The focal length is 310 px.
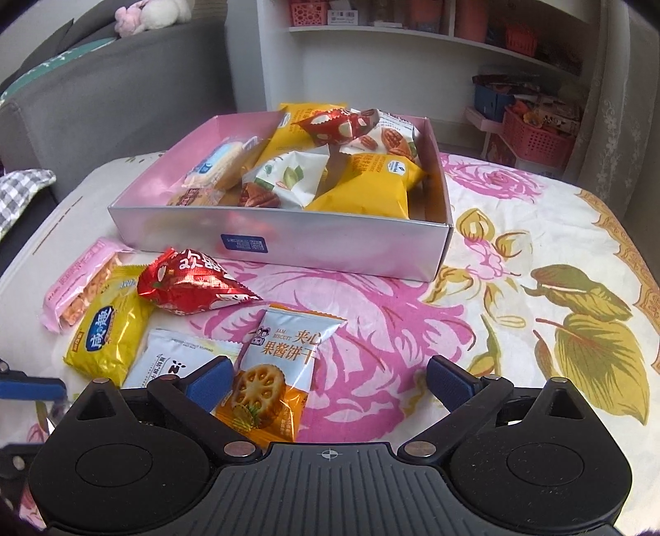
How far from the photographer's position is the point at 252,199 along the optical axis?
189 millimetres

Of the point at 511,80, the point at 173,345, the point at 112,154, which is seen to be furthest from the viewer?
the point at 511,80

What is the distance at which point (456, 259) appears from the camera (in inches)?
8.12

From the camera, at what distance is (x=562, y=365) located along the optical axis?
147mm

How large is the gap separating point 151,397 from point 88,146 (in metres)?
0.605

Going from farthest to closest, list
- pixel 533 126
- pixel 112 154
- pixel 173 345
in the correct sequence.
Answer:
1. pixel 533 126
2. pixel 112 154
3. pixel 173 345

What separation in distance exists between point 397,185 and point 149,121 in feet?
2.239

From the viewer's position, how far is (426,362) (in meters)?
0.156

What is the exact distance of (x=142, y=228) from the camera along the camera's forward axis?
202 millimetres

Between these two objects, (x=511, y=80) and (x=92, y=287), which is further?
(x=511, y=80)

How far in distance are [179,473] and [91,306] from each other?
18.3 centimetres

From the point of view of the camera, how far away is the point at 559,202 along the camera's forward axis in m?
0.267

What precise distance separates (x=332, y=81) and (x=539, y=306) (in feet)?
3.580

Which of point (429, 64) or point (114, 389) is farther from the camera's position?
point (429, 64)

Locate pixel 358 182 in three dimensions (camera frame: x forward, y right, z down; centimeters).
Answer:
(18.2, 1.7, -6.3)

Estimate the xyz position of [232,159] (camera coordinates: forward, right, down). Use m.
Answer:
(0.281, -0.099, -0.126)

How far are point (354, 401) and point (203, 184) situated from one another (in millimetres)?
227

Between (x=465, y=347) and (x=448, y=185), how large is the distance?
17.7 cm

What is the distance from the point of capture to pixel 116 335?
5.85 inches

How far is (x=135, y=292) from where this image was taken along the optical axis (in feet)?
0.547

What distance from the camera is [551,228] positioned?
0.232m

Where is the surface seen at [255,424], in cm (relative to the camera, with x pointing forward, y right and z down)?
(12.1, -3.2, 6.0)

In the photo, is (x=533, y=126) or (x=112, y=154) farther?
(x=533, y=126)
